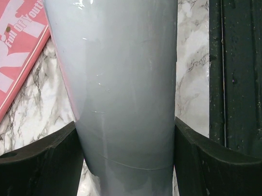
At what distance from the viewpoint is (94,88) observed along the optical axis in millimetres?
81

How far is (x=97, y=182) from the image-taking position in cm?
11.3

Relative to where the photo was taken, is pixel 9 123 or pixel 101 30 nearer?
pixel 101 30

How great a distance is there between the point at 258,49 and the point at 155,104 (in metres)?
0.274

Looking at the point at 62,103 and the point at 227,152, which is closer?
the point at 227,152

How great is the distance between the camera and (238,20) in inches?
11.44

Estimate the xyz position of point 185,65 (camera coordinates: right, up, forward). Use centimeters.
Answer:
(8.7, 5.2, 29.8)

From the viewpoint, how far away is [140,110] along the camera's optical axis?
8.6 cm

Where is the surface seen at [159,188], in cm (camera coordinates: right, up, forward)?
(1.7, -5.5, 11.4)

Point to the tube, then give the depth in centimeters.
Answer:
(122,76), 7.8 centimeters

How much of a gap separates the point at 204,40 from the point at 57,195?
0.957 feet

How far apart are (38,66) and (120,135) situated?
0.326m

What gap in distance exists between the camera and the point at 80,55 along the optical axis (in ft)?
0.249

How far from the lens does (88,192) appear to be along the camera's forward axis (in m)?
0.304

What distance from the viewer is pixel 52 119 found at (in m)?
0.336

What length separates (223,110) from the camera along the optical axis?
10.99 inches

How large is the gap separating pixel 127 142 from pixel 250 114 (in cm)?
24.8

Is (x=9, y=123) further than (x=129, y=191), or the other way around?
(x=9, y=123)
